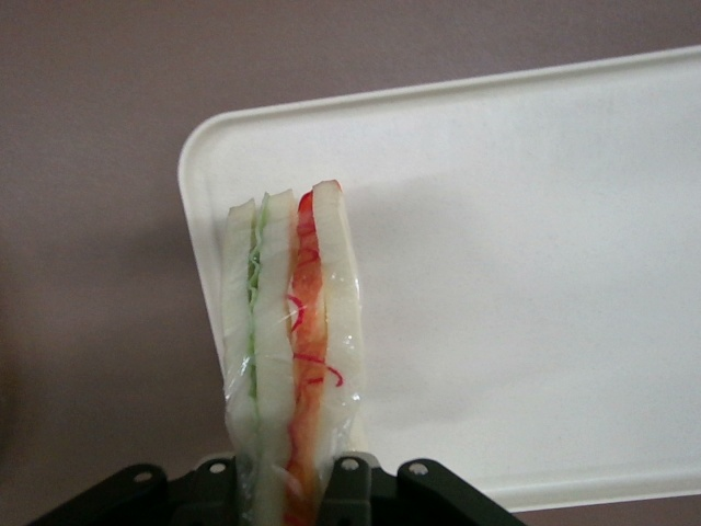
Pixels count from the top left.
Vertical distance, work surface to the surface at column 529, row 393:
0.000 m
